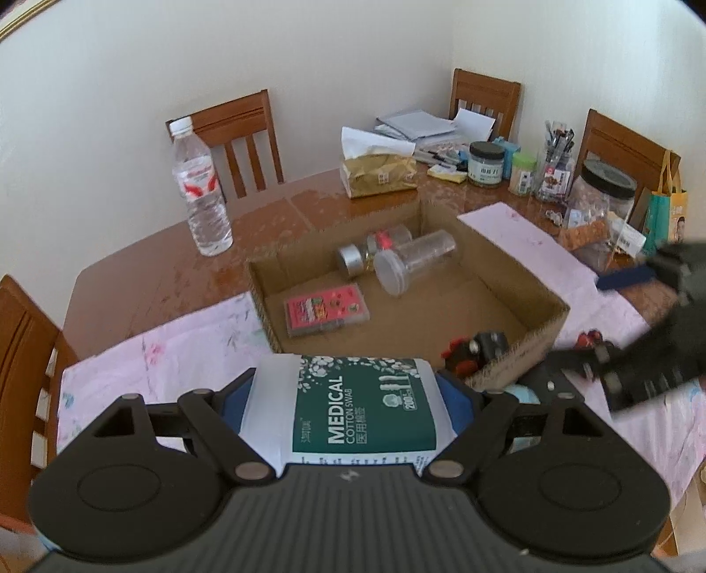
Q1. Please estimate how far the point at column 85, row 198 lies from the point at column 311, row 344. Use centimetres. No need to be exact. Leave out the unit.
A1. 119

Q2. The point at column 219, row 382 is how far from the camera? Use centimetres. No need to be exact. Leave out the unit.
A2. 32

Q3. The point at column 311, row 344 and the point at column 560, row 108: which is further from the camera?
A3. point at column 560, row 108

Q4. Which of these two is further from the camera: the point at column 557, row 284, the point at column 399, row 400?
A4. point at column 557, row 284

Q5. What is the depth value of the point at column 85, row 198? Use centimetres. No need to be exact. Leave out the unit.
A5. 90

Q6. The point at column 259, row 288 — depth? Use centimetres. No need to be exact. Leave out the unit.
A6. 36

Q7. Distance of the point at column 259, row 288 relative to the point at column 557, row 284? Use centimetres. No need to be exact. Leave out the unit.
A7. 38

